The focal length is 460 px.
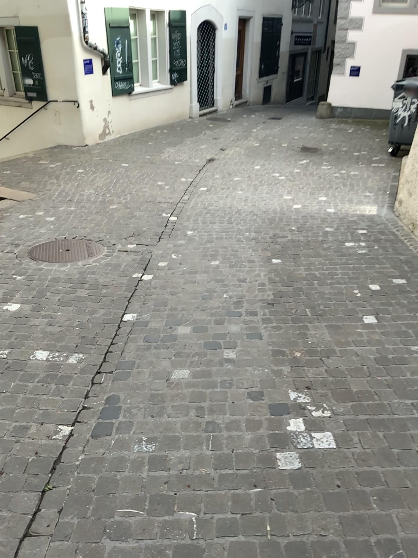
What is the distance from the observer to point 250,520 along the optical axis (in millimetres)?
1700

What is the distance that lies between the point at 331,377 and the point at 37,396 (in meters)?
1.58

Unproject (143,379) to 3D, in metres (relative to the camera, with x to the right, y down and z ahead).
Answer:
(-0.36, 0.60, 2.61)

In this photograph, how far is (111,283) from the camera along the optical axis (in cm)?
387

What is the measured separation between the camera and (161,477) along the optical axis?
190 cm

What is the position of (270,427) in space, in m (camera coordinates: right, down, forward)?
(0.29, 0.73, 2.18)

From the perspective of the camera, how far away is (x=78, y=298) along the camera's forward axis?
11.7 ft

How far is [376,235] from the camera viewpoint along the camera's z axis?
490 cm

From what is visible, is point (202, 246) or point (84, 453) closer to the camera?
point (84, 453)

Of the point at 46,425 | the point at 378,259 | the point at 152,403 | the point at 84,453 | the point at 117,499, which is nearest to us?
the point at 117,499

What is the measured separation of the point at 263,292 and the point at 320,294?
44 centimetres

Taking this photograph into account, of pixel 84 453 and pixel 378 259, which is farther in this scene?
pixel 378 259

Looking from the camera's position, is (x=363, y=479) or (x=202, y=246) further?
(x=202, y=246)

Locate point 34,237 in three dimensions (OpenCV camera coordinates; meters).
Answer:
(-1.82, -0.37, 4.87)

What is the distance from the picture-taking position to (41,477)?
6.27ft

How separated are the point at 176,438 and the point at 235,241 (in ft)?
9.69

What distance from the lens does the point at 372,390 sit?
7.93 feet

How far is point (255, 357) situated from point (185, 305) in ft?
2.95

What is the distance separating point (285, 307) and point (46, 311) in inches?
68.3

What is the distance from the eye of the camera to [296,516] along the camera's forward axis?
1.71 m

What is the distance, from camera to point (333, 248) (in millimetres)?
4574

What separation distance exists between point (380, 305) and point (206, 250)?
1850 mm

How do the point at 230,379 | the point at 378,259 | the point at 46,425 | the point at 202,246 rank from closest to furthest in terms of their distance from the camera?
the point at 46,425 → the point at 230,379 → the point at 378,259 → the point at 202,246
